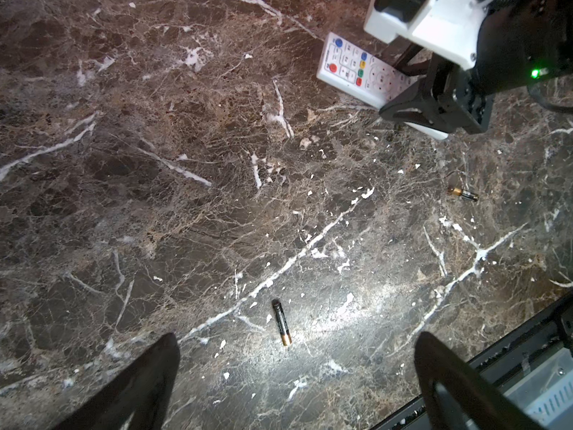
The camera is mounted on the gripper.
Given point [572, 297] and the remote seen at [360, 74], return the one farther from the camera. Answer in a sentence. Answer: Out of point [572, 297] and the remote seen at [360, 74], the one further from the camera is point [572, 297].
Given point [470, 29] and point [453, 314], return the one farther from the camera. Answer in a sentence. Answer: Out of point [470, 29] and point [453, 314], the one further from the camera is point [453, 314].
Given point [390, 192] and point [557, 46], return the one farther from the camera. Answer in a sentence. Answer: Out of point [390, 192] and point [557, 46], the one further from the camera is point [390, 192].
depth of point [88, 233]
Answer in a sentence. Answer: The distance between the lens and point [88, 233] is 25.5 cm.
